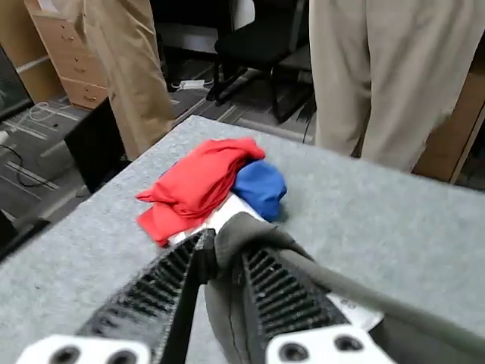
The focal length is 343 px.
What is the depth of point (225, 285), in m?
0.131
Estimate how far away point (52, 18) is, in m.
1.886
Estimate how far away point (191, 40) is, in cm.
241.4
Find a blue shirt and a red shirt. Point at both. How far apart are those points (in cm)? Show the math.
Blue shirt: at (259, 188), depth ≈ 51.1 cm
Red shirt: at (197, 186), depth ≈ 52.9 cm
Gap in the image plane ≈ 9.5 cm
Depth gap = 52.9 − 51.1 = 1.8 cm
Total distance = √(gap in the image plane² + depth gap²) = √(9.5² + 1.8²) = 9.7 cm
